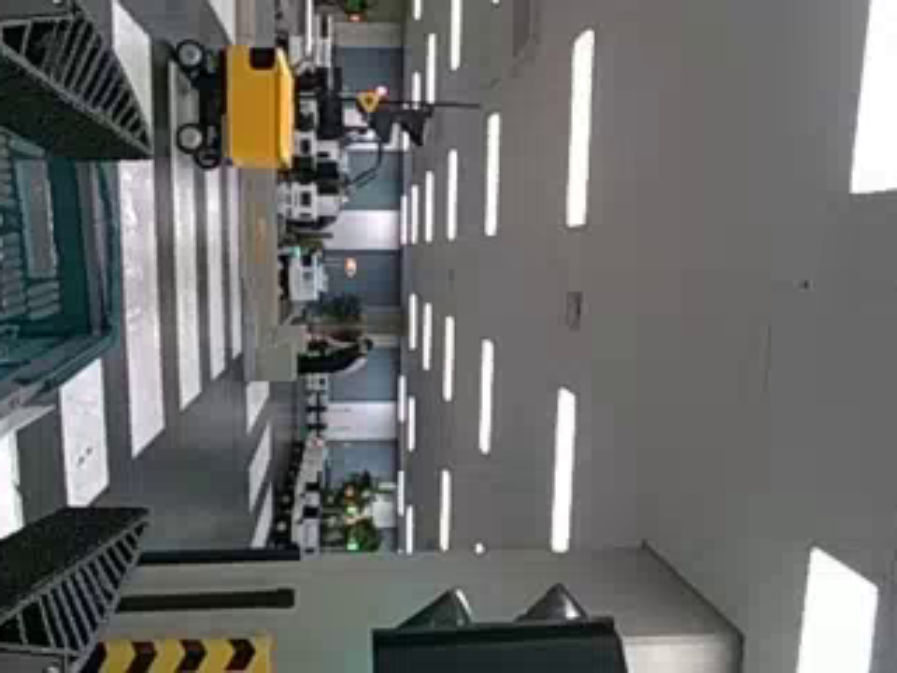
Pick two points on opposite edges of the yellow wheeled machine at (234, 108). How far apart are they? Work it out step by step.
Actual span: about 72.8 cm
Edge pixels: (234, 46), (234, 164)
Apparent span = 164 - 46 = 118 px
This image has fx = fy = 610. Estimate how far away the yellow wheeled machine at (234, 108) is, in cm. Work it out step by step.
Depth = focal length * actual span / apparent span = 610 * 72.8 / 118 = 376.3 cm
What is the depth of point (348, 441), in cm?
1338.8
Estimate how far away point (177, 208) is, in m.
3.914
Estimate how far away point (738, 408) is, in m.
2.477
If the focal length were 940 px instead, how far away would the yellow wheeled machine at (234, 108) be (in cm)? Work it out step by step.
Depth = focal length * actual span / apparent span = 940 * 72.8 / 118 = 579.9 cm
